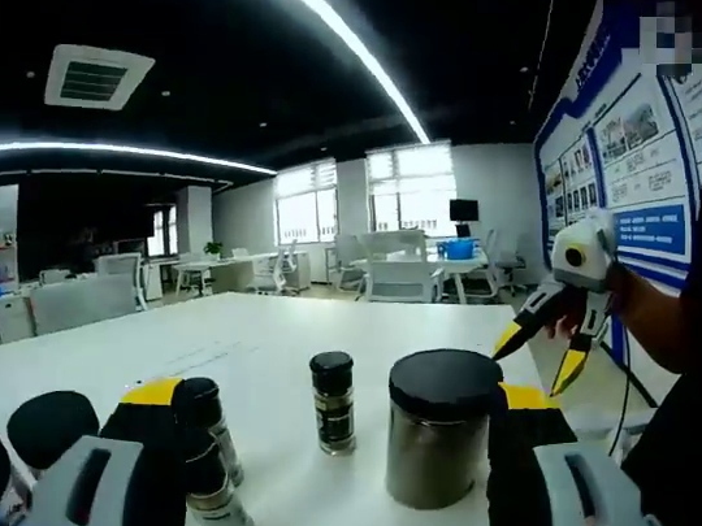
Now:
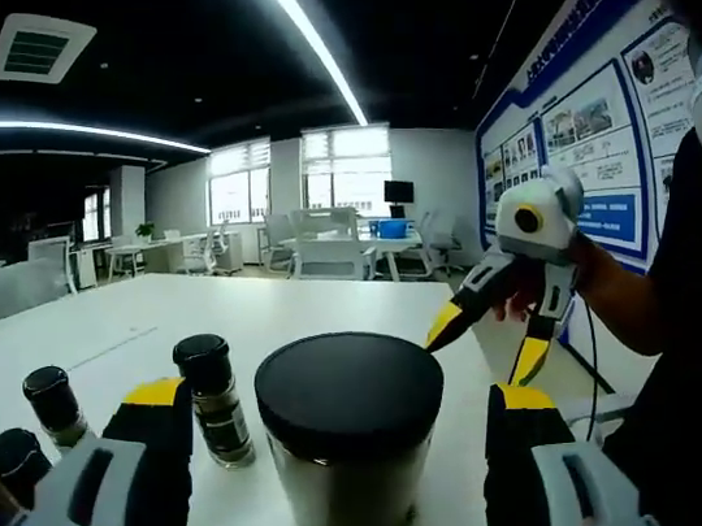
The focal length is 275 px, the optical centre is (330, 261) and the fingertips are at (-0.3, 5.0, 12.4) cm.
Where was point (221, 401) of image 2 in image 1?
[342, 401]
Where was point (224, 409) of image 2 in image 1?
[343, 407]
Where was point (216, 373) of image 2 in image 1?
[341, 381]
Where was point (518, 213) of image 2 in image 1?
[567, 251]
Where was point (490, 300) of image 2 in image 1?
[544, 320]
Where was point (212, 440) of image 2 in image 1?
[327, 431]
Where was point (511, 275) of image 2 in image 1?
[560, 301]
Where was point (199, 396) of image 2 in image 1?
[325, 397]
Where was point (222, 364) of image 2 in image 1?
[347, 374]
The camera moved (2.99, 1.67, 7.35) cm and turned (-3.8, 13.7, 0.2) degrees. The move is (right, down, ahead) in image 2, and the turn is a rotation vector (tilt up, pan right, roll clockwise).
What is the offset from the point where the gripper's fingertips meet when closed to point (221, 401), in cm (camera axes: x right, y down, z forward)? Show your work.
Match in image 1: (342, 401)
Lens distortion: too large to triangulate
Estimated depth ≈ 15.8 cm
Right of the camera ≈ -7.4 cm
Down from the camera ≈ 9.5 cm
Offset = (right, down, depth) − fingertips = (-7.4, 9.5, 15.8) − (-0.3, 5.0, 12.4) = (-7.1, 4.5, 3.4) cm
If I closed now, would that point be between the fingertips? no
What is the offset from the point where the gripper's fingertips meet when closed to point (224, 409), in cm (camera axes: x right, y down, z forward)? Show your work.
Match in image 1: (343, 407)
Lens distortion: too large to triangulate
Estimated depth ≈ 15.9 cm
Right of the camera ≈ -7.3 cm
Down from the camera ≈ 10.2 cm
Offset = (right, down, depth) − fingertips = (-7.3, 10.2, 15.9) − (-0.3, 5.0, 12.4) = (-7.0, 5.2, 3.5) cm
If I closed now, would that point be between the fingertips? no
